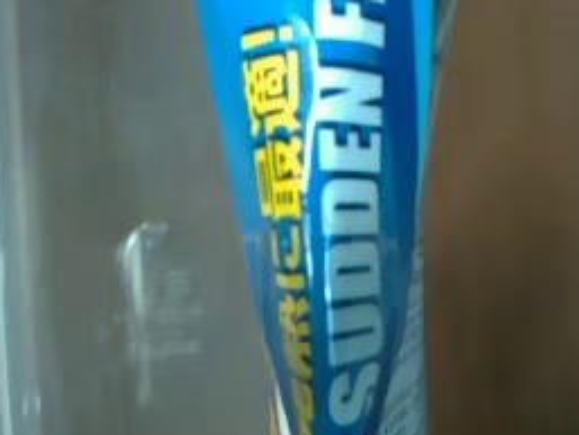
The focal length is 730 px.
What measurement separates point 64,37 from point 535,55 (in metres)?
0.250

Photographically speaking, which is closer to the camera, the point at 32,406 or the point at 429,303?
the point at 32,406

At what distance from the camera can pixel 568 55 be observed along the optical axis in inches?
16.27

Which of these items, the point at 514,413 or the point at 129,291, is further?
the point at 514,413

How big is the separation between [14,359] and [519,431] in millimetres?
254

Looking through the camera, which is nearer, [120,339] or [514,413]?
[120,339]

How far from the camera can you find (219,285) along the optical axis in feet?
1.156

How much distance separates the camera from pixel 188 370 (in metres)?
0.345

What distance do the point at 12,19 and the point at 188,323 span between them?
16.1 cm

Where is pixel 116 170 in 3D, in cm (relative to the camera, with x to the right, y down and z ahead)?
(-8.0, -2.2, 34.8)

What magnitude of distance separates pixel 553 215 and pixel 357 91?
35.2 centimetres

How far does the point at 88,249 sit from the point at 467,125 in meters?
0.205

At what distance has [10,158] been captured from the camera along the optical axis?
0.338 metres

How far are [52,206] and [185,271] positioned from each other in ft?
0.218

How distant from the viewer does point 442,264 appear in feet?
1.248

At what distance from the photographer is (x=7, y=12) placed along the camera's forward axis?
346 mm

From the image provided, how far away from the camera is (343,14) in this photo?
0.076 metres

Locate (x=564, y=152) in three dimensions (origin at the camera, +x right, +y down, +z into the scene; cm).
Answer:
(15.7, -3.7, 40.5)

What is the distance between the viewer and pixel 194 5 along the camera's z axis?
14.85 inches

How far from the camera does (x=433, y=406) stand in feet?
1.214

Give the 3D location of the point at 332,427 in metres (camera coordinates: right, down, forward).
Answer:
(0.005, 0.022, 0.075)
